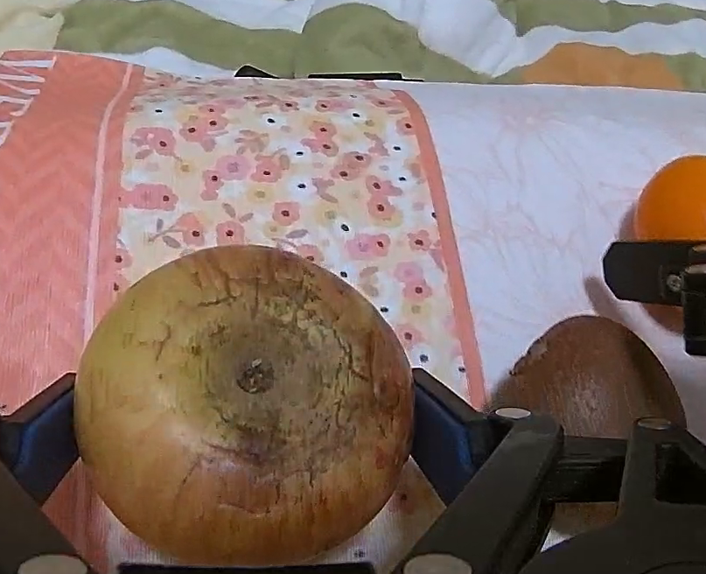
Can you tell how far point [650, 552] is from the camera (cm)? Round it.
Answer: Maybe 7 cm.
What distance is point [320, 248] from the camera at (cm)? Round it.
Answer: 20 cm, roughly.
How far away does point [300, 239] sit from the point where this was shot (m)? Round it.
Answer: Depth: 0.20 m.
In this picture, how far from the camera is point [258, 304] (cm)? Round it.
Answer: Roughly 12 cm from the viewpoint.
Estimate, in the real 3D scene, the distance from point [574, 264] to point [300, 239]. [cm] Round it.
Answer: 10 cm or so.
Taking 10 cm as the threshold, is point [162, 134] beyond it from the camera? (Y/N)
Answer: Y
